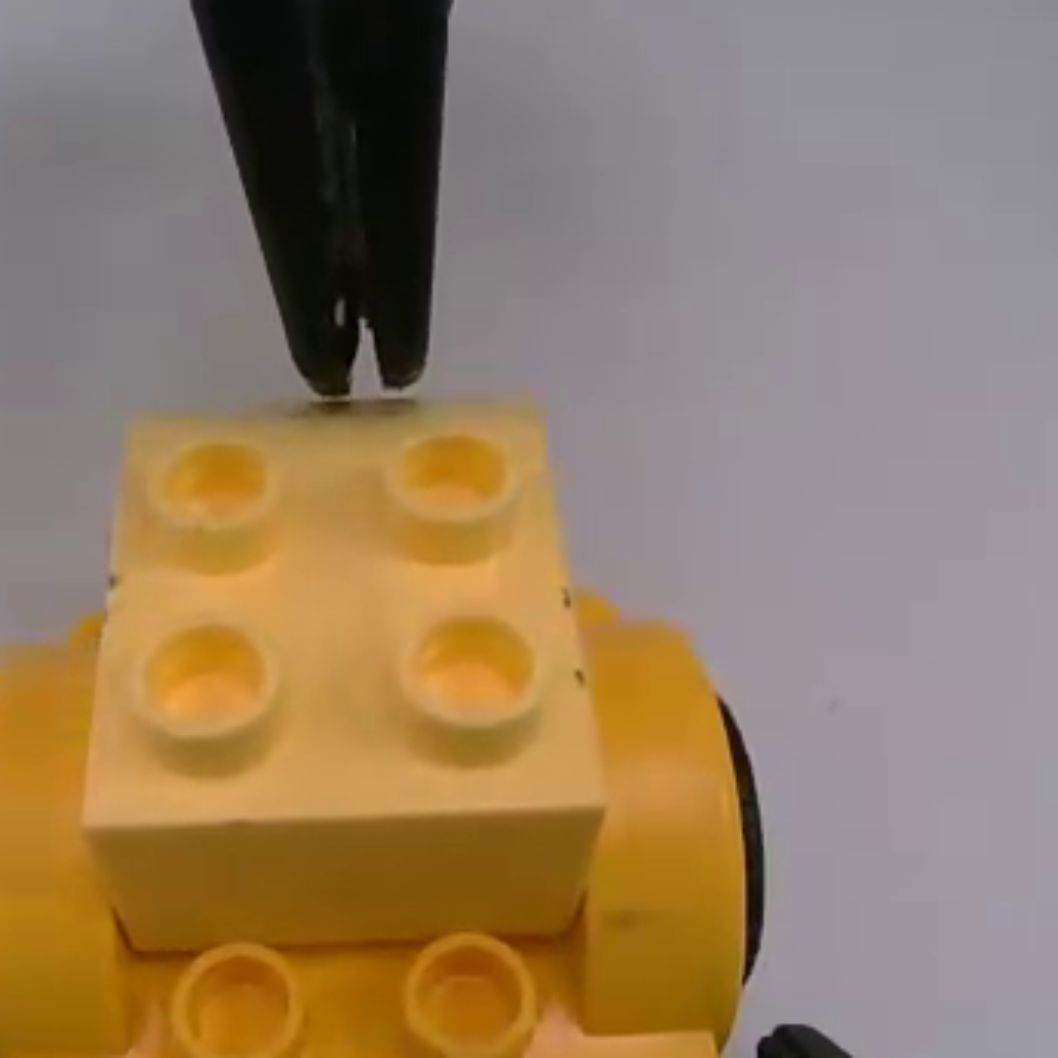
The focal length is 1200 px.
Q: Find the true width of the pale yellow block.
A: It measures about 1.3 inches.
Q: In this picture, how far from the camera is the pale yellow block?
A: The camera is 3.2 inches from the pale yellow block.
